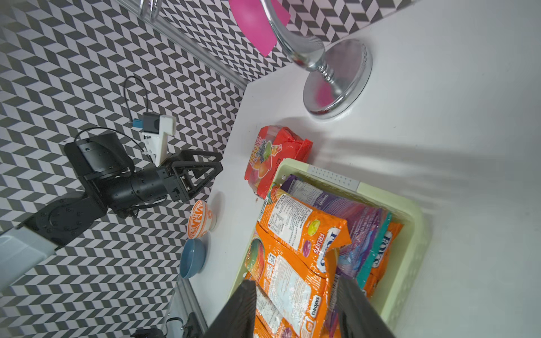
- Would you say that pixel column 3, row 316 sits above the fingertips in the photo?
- No.
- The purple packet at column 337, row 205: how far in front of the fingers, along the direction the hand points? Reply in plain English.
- The purple packet at column 337, row 205: 0.128 meters.
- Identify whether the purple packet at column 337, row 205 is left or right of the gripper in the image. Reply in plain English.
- Easy: right.
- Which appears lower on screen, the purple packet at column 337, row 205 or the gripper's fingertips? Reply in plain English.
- The gripper's fingertips are lower in the photo.
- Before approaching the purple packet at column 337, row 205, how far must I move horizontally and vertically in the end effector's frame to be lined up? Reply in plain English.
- Move 0.065 meters to the right and 0.046 meters down.
